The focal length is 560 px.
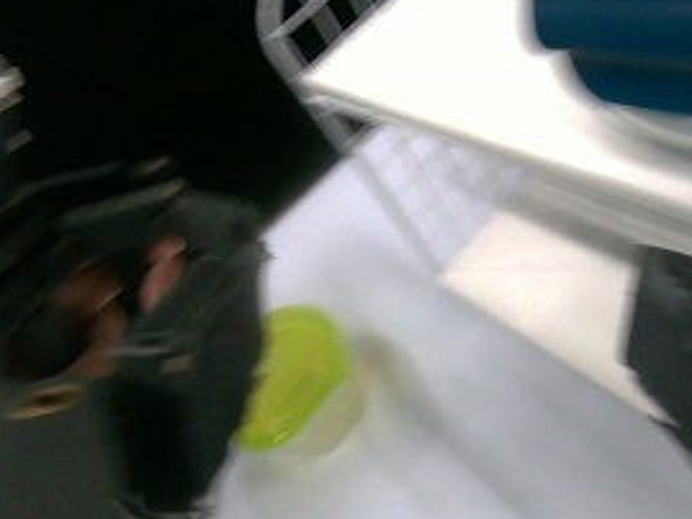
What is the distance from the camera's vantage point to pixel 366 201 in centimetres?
54.3

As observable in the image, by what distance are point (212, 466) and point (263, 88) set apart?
1.073 meters

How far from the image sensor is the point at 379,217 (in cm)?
51.9

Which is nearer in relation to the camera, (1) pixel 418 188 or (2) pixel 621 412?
(2) pixel 621 412

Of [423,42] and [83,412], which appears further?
[423,42]

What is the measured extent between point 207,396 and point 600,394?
29.7cm

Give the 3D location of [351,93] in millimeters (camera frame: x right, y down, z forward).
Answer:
(3, -80, 270)

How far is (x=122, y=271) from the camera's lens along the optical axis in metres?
0.249

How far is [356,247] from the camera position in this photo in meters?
0.511

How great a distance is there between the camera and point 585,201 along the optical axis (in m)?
0.390

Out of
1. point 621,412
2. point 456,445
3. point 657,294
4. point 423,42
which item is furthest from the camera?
point 456,445

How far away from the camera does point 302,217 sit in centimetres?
58.3

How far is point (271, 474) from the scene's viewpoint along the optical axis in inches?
16.06

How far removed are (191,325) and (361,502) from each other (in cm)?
31.4

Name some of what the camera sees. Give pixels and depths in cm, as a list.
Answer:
- small lime-lidded container [294,378]: 37.9 cm

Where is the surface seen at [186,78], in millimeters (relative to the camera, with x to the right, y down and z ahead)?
(-293, -336, 1057)

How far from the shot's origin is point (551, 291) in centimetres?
36.1

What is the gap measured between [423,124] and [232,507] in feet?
1.033
